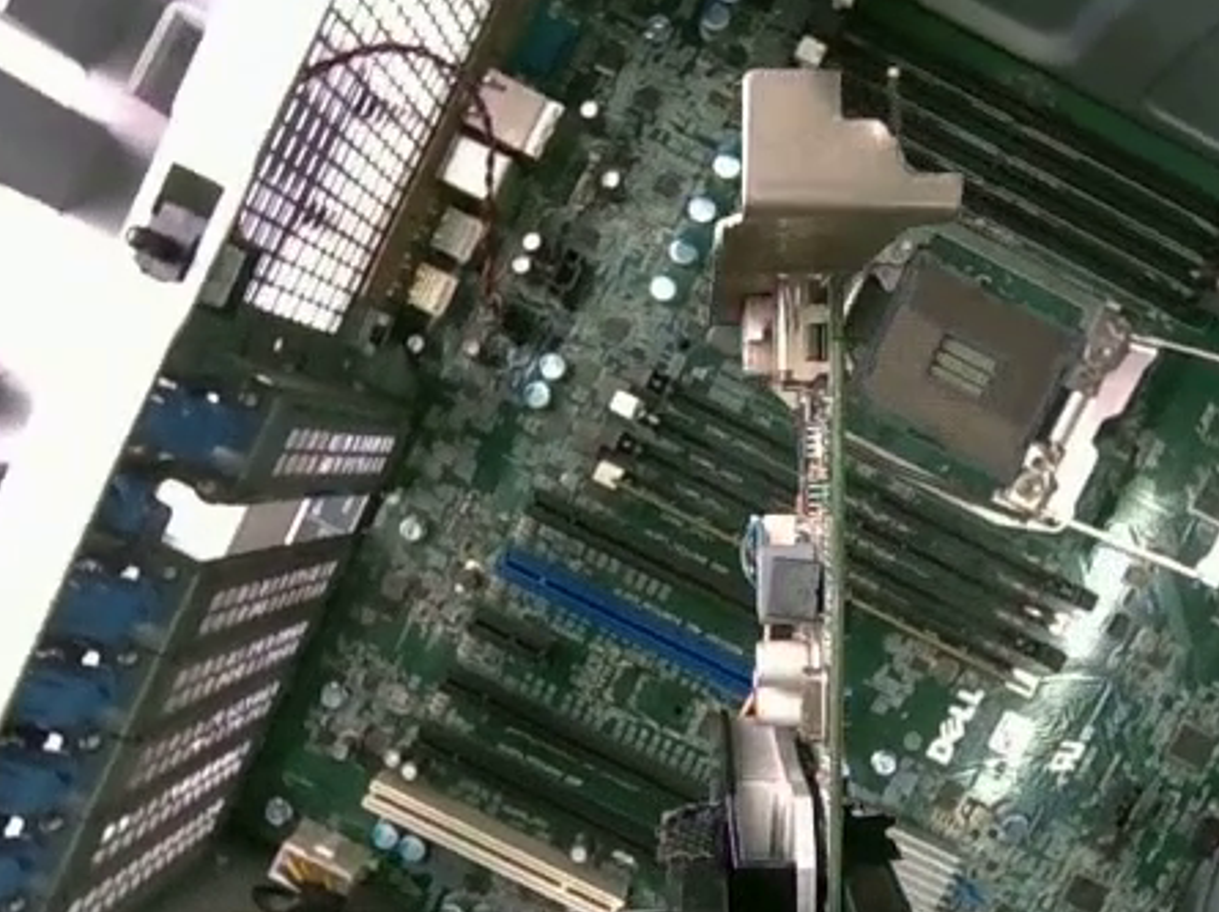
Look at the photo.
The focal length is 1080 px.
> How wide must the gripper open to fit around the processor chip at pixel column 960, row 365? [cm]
6.2 centimetres
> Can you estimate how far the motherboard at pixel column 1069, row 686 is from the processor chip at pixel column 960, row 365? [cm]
10.4 centimetres
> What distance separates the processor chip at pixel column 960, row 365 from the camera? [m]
0.325 metres
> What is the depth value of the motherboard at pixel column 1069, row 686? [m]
0.332 metres
